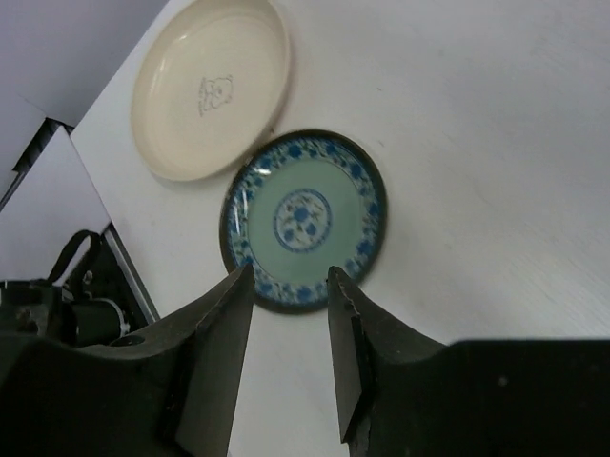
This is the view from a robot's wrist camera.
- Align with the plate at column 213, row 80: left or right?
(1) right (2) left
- (2)
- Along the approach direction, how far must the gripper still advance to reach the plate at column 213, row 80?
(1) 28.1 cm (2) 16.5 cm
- (1)
